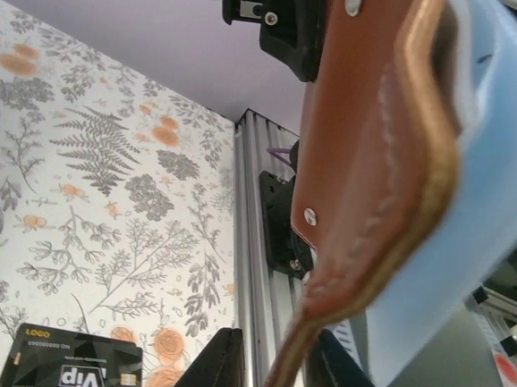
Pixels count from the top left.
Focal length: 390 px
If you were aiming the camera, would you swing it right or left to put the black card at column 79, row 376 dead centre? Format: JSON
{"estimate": "left"}
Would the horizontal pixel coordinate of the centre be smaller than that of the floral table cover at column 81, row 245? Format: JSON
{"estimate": "no"}
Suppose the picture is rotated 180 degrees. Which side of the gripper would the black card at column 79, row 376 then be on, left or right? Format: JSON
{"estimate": "right"}
